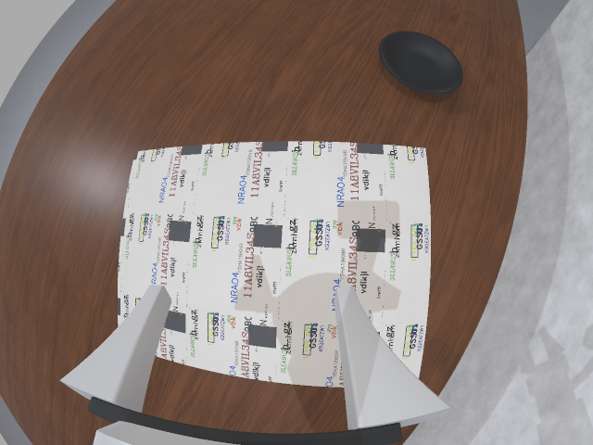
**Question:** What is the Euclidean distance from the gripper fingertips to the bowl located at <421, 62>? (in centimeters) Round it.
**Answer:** 28 cm.

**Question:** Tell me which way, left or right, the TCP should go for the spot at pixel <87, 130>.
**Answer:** Left.

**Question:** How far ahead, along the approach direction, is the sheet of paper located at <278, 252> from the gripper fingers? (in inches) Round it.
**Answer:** 4 in.

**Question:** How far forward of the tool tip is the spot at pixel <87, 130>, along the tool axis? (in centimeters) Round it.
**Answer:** 23 cm.

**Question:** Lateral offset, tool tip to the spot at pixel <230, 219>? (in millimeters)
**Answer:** Left 35 mm.

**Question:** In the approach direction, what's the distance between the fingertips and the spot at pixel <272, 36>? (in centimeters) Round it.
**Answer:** 26 cm.

